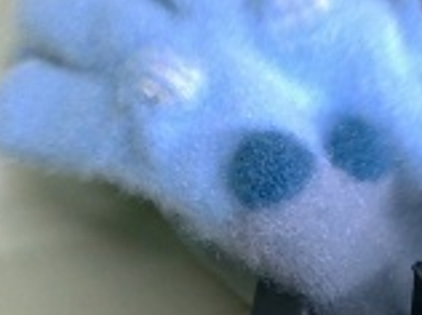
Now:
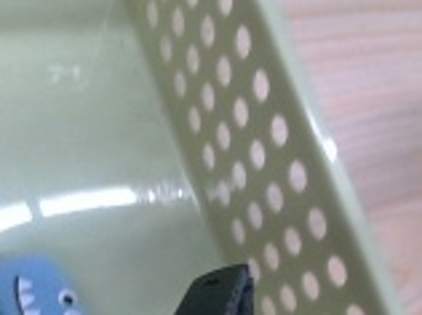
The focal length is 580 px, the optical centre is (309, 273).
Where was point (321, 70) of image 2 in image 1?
out of view
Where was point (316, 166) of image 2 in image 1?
out of view
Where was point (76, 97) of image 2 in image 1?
out of view
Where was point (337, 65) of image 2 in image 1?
out of view
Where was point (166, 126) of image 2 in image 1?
out of view
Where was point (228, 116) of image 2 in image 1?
out of view
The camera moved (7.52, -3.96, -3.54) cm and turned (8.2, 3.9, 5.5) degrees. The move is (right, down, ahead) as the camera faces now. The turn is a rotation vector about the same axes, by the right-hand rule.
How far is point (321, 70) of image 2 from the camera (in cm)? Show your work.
Same point in image 1: out of view, so can't triangulate
Depth by eye ≈ 27.5 cm
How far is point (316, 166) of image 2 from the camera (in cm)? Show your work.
Same point in image 1: out of view, so can't triangulate
Depth by eye ≈ 16.2 cm
